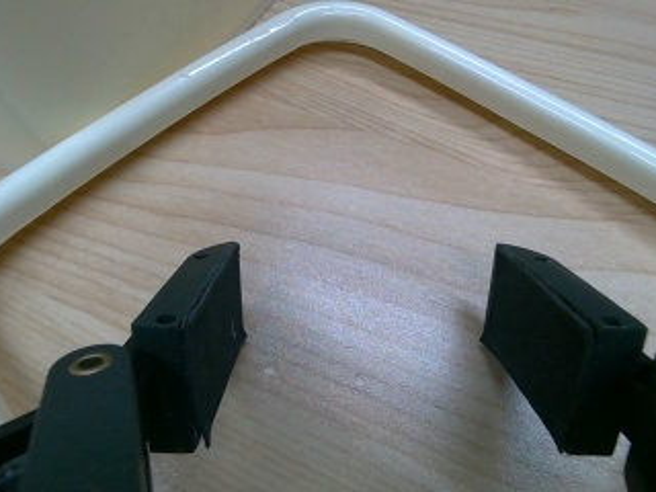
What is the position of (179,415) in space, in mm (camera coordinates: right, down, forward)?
(-22, 25, 66)

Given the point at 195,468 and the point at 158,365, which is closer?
the point at 158,365

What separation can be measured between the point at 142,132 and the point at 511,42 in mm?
135

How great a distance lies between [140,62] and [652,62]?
175mm

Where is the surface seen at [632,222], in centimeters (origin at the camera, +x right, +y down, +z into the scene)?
(8.5, -0.7, 12.4)

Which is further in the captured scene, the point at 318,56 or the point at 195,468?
the point at 318,56

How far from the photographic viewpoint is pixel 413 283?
11.4 cm

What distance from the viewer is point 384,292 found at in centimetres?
11.3

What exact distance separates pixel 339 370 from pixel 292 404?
13mm

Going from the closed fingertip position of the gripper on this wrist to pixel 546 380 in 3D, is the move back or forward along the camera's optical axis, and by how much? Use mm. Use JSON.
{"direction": "back", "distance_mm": 40}

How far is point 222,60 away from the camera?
143 millimetres

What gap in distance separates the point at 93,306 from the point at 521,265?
0.099 meters

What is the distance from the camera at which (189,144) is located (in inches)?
5.42

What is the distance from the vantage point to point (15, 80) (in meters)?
0.105

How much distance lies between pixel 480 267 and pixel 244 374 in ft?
0.213

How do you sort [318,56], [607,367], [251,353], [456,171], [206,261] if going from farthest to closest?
[318,56] → [456,171] → [251,353] → [206,261] → [607,367]

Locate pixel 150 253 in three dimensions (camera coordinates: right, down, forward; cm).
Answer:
(-4.7, 0.2, 11.8)

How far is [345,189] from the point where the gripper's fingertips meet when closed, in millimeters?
28

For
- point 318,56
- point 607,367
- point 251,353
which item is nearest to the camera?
point 607,367

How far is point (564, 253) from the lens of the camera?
4.68 inches

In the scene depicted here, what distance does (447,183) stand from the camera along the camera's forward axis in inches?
5.13

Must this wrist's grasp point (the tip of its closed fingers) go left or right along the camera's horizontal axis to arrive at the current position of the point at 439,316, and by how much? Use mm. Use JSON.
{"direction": "right", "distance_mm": 19}

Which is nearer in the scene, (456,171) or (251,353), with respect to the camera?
(251,353)

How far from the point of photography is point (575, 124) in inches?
5.02

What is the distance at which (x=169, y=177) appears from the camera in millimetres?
131

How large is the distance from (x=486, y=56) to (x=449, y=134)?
0.141 ft

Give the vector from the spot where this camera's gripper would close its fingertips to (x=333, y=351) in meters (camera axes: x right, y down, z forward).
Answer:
(-0.007, 0.018, -0.007)
